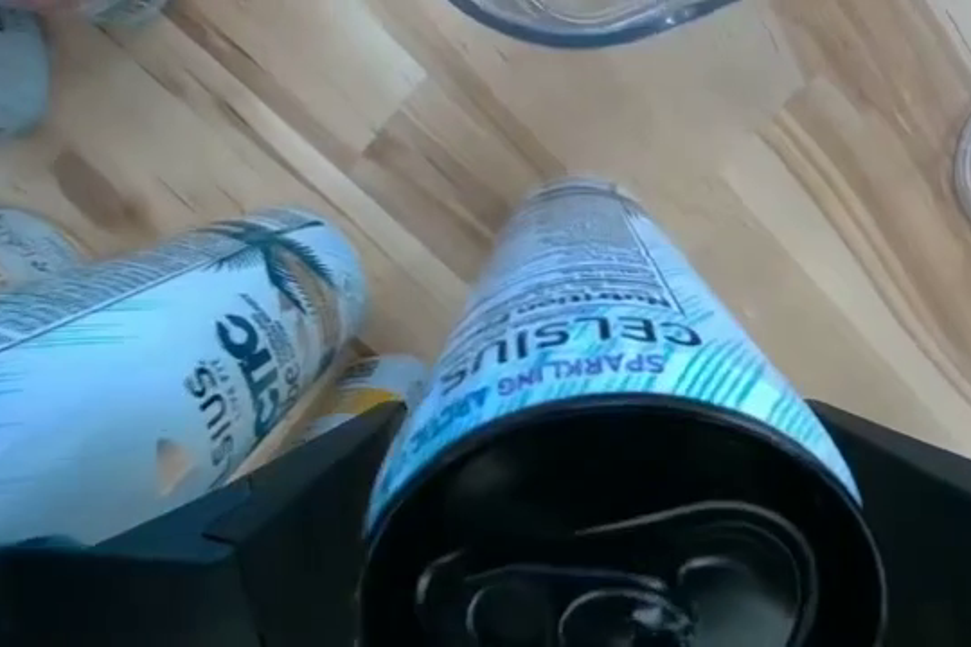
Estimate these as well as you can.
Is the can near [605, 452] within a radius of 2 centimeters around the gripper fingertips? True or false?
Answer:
False.
